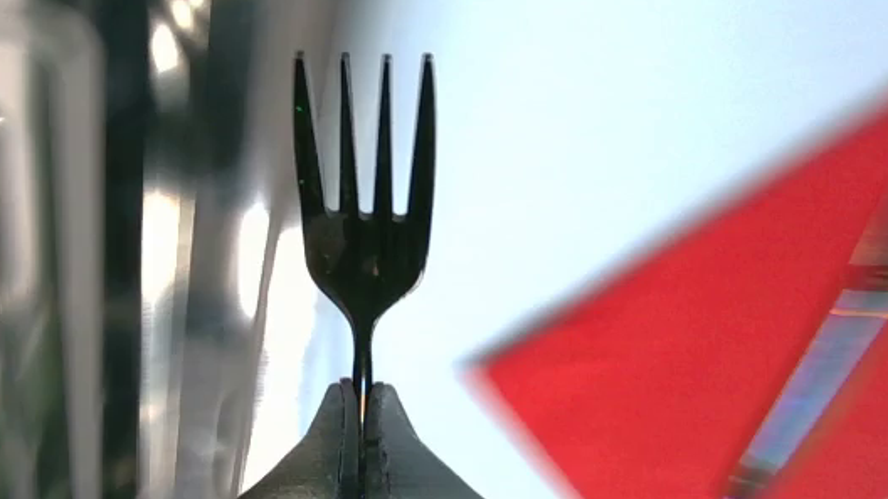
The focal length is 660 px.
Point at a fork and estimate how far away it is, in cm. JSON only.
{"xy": [362, 256], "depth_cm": 12.9}
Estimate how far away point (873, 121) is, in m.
0.191
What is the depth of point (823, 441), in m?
0.265
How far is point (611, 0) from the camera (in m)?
0.164
